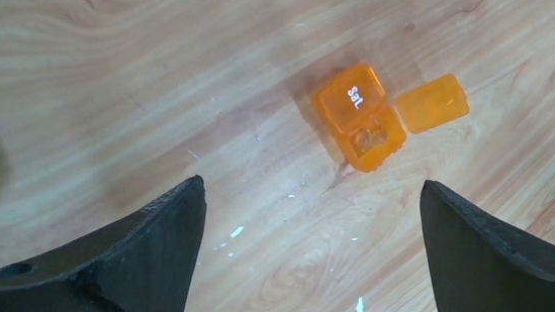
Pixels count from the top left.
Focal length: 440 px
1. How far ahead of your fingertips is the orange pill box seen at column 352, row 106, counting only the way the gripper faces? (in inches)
3.7
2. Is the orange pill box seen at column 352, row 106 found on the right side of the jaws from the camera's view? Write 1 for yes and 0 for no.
1
